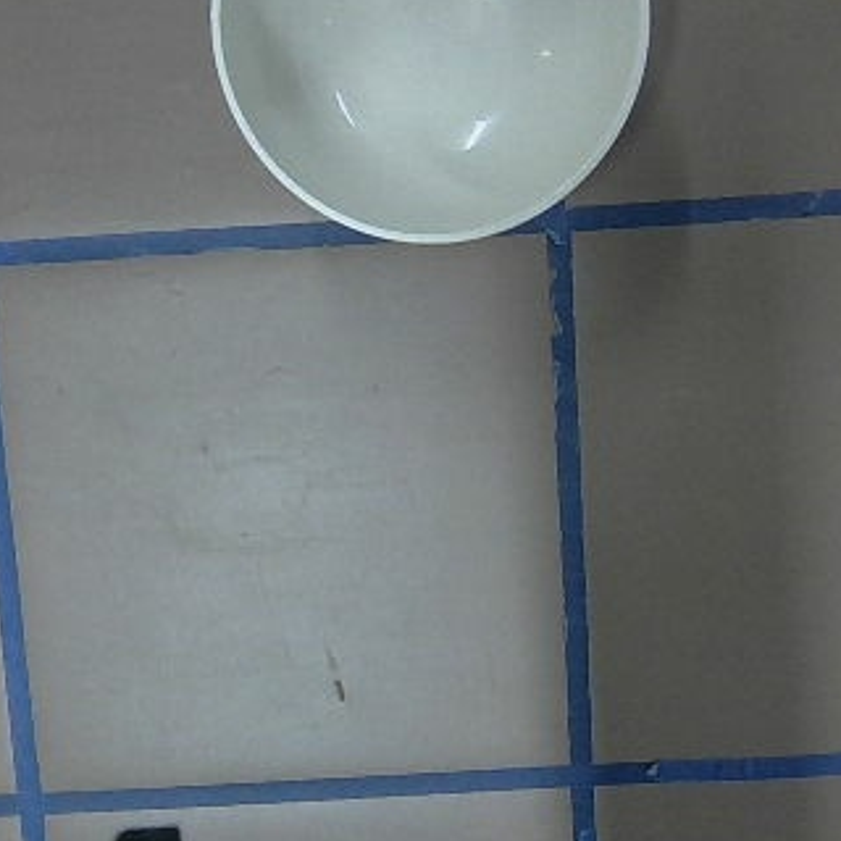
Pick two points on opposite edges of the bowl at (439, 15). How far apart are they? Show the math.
True size ≈ 15.3 cm
Opposite edges: (211, 15), (647, 15)
Size in the image = 647 - 211 = 436 px
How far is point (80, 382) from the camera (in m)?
0.505
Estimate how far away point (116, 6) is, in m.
0.485
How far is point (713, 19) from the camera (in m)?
0.485
